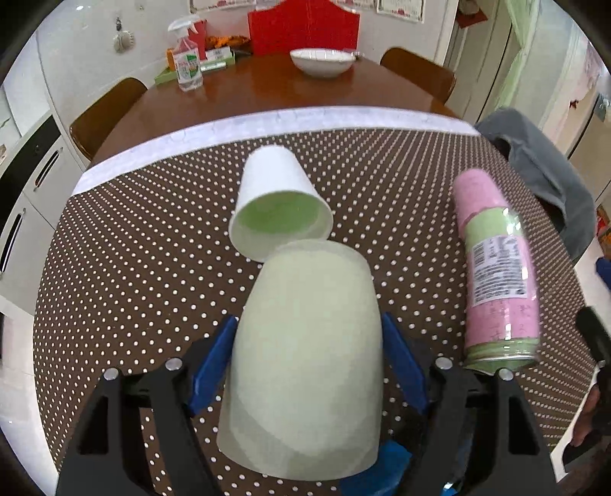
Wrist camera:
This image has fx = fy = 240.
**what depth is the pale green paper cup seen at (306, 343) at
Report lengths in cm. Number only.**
8.1

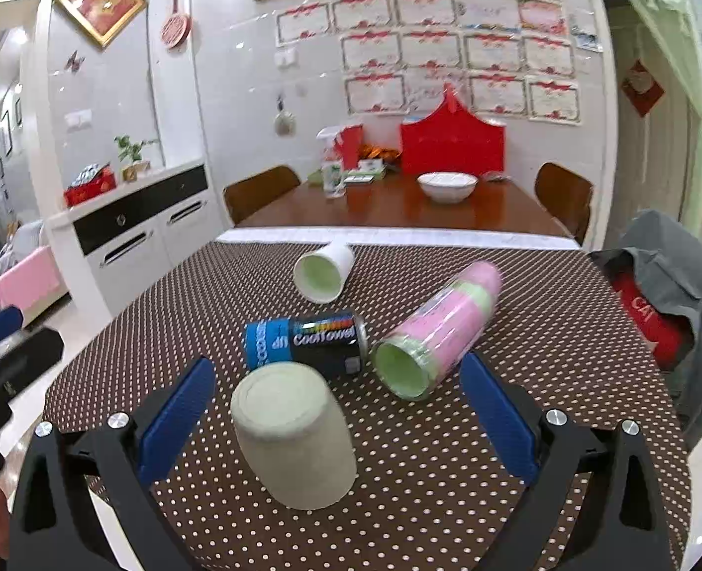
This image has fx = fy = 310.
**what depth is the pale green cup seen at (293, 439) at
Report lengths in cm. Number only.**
14.8

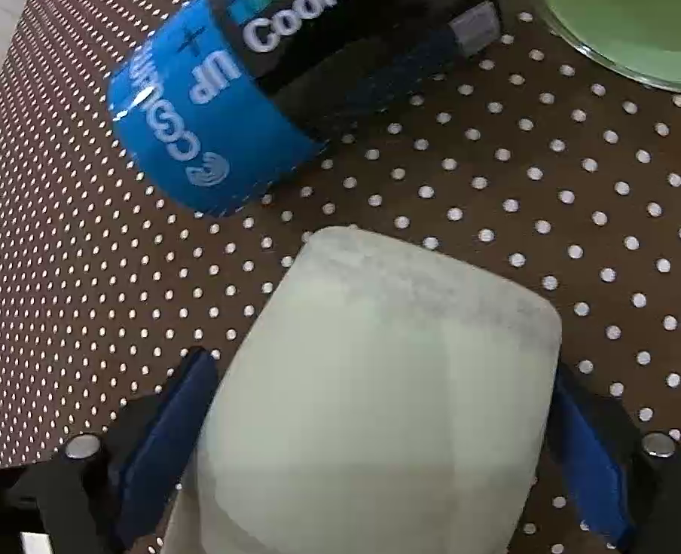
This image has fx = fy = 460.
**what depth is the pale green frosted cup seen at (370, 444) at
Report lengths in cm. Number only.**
7.8

